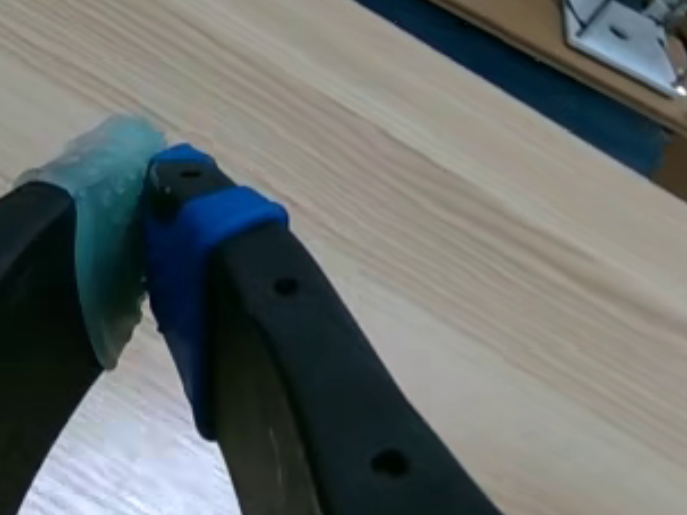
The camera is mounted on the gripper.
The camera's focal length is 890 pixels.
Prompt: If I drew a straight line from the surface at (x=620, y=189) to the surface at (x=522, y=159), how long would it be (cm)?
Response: 5.7 cm.

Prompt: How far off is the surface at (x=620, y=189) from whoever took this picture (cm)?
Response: 45.2 cm.

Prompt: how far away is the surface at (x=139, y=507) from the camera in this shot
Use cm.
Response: 25.9 cm.

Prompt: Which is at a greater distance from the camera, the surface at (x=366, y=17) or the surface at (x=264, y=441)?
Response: The surface at (x=366, y=17).

